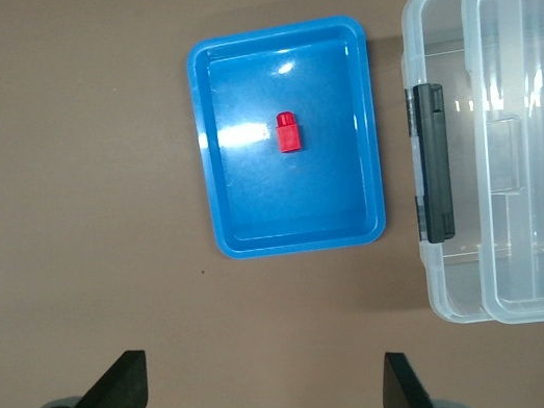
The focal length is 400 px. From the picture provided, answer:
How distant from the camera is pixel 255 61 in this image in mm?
626

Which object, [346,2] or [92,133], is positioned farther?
[92,133]

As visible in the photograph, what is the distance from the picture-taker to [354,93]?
0.610m

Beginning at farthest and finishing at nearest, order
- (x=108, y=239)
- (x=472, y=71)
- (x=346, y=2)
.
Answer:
(x=108, y=239)
(x=346, y=2)
(x=472, y=71)

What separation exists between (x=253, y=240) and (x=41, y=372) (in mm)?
467

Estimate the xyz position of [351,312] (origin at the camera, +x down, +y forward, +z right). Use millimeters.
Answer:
(179, 652, 131)

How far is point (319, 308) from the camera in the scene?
657mm

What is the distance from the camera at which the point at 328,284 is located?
65.1cm

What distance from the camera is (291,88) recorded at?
62.5 cm

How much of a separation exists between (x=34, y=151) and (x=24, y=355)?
36.8 cm

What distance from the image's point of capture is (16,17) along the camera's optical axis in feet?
2.172

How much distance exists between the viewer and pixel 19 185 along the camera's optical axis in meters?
0.695

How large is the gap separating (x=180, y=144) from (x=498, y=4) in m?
0.468

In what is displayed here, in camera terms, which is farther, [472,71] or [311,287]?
[311,287]

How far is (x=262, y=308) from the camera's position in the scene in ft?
2.194

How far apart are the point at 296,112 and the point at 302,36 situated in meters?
0.108

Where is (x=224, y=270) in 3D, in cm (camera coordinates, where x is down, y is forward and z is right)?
(11.0, 66.9, -7.9)

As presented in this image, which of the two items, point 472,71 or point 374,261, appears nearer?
point 472,71

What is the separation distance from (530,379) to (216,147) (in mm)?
638

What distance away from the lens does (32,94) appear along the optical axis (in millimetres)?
673

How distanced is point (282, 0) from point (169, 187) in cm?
33.5

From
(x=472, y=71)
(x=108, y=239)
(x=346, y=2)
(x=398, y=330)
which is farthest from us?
(x=108, y=239)

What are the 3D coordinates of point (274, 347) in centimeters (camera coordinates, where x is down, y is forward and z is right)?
(24.3, 67.4, 0.4)
